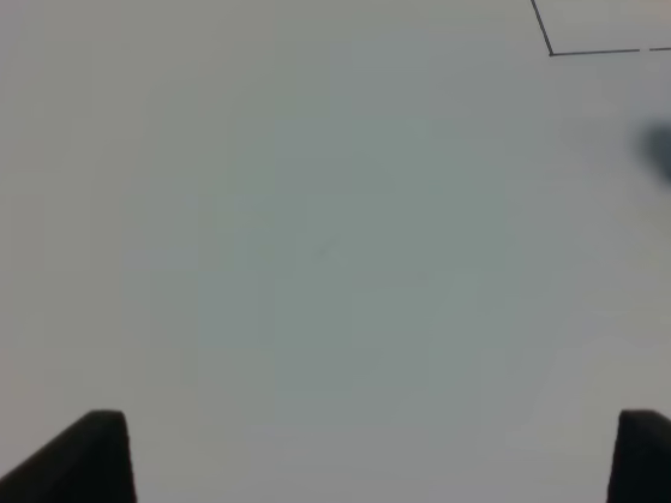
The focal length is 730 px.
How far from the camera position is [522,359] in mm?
370

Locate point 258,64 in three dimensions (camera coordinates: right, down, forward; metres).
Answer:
(-0.056, -0.136, 0.533)

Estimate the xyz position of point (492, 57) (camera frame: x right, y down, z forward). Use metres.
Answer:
(0.115, -0.142, 0.533)

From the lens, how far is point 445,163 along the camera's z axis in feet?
1.517

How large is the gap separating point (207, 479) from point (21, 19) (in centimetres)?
41.4

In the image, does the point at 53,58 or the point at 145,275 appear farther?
the point at 53,58

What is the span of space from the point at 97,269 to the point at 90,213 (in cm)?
4.5

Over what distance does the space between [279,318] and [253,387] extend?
42 millimetres

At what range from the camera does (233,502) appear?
0.328 m

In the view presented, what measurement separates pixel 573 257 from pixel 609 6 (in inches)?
10.36

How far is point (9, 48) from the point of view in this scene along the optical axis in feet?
1.805

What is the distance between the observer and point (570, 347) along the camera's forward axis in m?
0.374

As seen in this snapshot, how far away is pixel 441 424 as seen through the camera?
349 millimetres

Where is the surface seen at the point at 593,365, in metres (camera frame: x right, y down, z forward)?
(0.130, 0.057, 0.367)

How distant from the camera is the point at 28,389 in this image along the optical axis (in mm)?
366

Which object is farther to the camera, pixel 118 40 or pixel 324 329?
pixel 118 40

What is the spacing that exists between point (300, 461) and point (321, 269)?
0.371ft

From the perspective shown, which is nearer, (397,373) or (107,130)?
(397,373)

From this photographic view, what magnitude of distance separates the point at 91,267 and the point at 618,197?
312 mm

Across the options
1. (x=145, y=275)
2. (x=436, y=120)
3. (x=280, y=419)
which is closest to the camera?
(x=280, y=419)

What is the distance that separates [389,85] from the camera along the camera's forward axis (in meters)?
0.515

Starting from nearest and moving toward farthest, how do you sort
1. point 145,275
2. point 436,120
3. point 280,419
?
point 280,419, point 145,275, point 436,120

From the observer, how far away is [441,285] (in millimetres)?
401
